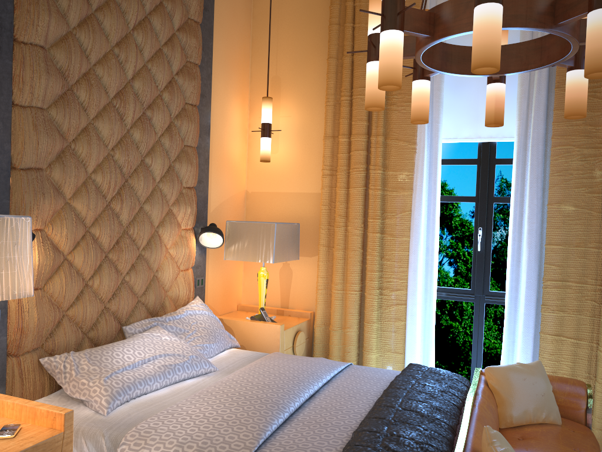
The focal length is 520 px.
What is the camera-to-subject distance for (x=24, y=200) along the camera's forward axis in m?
2.44

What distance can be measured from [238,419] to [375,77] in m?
1.59

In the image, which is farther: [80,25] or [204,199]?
[204,199]

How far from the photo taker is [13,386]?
2.45 m

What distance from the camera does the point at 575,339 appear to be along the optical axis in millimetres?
3570

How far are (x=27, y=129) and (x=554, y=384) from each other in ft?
10.0

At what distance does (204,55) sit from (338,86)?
107cm

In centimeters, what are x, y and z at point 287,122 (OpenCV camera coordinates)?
(-11, -99, 449)

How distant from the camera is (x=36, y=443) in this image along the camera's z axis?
1.84 metres

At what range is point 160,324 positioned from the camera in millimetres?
3282

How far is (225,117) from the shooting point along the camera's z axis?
168 inches

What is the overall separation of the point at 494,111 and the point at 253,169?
251 cm

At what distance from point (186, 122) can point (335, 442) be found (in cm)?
238

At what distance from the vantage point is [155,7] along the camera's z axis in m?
3.29

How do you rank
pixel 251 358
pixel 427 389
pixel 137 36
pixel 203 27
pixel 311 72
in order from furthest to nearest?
pixel 311 72 → pixel 203 27 → pixel 251 358 → pixel 137 36 → pixel 427 389

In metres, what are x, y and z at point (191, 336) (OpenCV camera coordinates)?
(-0.70, 0.64, 3.33)

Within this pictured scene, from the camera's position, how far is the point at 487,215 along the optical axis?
4.13 meters

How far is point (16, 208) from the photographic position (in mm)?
2424

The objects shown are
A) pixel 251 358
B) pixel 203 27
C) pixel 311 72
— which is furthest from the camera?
pixel 311 72

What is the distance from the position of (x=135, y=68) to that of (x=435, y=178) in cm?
224

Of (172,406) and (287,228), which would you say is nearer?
(172,406)

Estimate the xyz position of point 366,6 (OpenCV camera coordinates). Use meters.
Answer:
(0.50, -1.78, 4.01)
